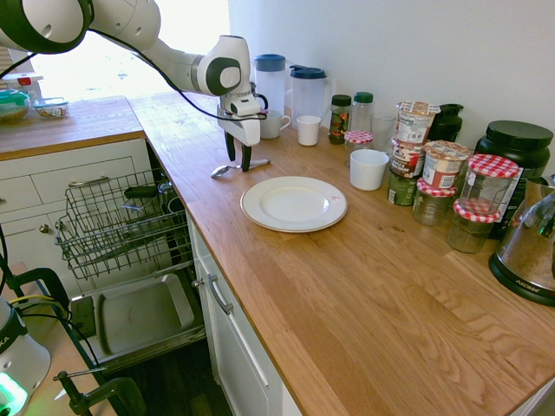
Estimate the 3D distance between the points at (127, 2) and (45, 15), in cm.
16.4
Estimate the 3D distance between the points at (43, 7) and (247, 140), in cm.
51.2
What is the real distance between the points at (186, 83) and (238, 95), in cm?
13.4
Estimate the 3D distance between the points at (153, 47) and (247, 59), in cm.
22.1
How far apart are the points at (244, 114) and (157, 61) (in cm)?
22.7
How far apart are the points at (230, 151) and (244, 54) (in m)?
0.289
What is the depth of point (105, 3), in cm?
50.8
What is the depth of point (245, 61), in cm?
82.5
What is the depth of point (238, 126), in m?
0.892
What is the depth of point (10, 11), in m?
0.385
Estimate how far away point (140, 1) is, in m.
0.544
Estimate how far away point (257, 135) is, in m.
0.872
